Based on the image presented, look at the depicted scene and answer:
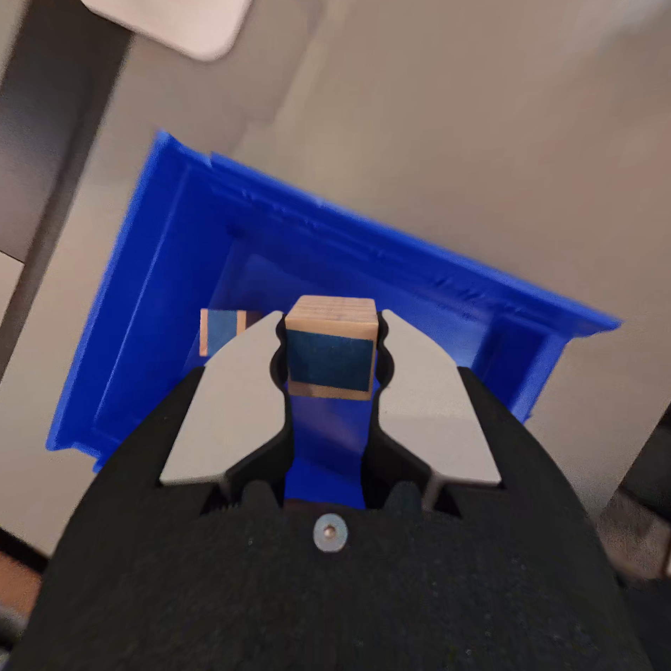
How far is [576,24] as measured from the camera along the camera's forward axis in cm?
23.3

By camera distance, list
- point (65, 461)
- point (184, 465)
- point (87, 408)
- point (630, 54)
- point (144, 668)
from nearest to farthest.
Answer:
1. point (144, 668)
2. point (184, 465)
3. point (87, 408)
4. point (630, 54)
5. point (65, 461)

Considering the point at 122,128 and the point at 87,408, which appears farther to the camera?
the point at 122,128

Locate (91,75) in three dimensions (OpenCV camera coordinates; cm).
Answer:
(-23.5, -25.1, 27.4)

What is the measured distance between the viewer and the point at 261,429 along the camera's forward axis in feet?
0.23

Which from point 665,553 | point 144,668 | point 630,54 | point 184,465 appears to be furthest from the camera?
point 665,553

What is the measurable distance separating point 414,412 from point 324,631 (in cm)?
4.8

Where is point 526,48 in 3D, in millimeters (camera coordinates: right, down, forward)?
(160, -239, 238)

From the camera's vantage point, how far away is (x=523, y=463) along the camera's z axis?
0.06m

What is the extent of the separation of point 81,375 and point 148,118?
250 mm

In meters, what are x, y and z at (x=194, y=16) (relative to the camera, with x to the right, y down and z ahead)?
(-0.127, -0.288, 0.257)

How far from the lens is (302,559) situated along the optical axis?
46 mm

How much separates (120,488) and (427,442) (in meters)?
0.07

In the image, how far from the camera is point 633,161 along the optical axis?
236 mm

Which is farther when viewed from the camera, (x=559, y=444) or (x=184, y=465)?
(x=559, y=444)

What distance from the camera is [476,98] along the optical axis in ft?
0.80

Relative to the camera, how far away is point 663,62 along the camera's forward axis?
229 millimetres

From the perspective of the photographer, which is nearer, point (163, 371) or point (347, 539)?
point (347, 539)

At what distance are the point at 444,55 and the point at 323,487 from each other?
0.39m

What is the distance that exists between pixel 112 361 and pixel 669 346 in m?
0.44

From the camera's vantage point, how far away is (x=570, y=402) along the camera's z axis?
0.823ft

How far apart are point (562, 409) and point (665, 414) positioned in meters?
0.10

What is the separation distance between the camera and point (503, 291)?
166 mm
